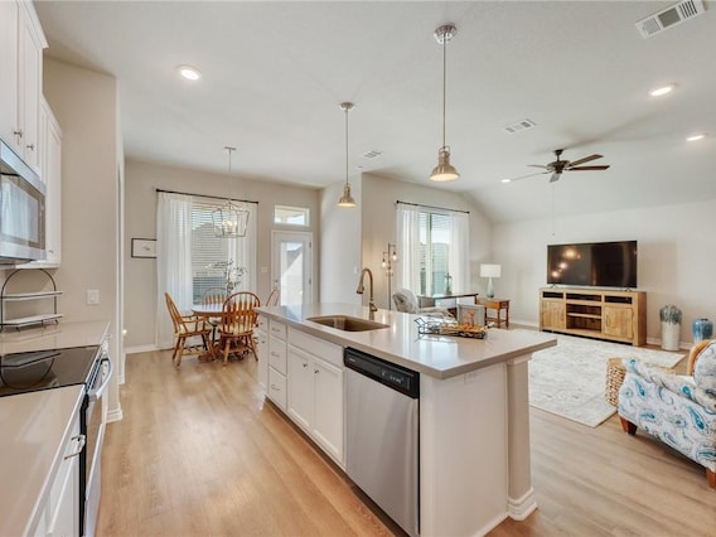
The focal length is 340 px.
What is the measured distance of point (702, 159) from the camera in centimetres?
470

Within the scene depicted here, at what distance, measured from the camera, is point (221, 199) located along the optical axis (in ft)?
18.7

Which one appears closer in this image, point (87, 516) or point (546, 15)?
point (87, 516)

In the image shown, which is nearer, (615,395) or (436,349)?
(436,349)

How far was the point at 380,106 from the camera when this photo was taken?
3.38 m

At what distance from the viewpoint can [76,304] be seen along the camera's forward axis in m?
2.64

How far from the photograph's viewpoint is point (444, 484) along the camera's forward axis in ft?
5.08

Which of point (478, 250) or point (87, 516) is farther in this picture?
point (478, 250)

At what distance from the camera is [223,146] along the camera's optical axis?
14.5 feet

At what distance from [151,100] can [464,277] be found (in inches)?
253

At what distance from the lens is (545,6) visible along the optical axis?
2092 millimetres

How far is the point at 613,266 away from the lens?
240 inches

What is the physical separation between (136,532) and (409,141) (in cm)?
436

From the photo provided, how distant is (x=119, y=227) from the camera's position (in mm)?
3046

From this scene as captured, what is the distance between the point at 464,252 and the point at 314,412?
5.93 metres

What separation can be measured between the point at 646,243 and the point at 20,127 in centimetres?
800

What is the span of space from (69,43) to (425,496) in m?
3.63

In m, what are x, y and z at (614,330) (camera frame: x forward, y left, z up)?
(5.85, -4.38, -1.07)

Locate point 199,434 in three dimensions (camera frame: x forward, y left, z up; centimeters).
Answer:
(266, 126, -132)

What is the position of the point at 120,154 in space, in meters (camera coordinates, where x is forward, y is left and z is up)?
(3.52, 2.50, 1.20)

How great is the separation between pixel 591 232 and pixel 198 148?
705cm

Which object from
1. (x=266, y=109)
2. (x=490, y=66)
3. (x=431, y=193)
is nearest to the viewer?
(x=490, y=66)

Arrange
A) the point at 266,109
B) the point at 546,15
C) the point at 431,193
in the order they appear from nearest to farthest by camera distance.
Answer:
the point at 546,15 → the point at 266,109 → the point at 431,193
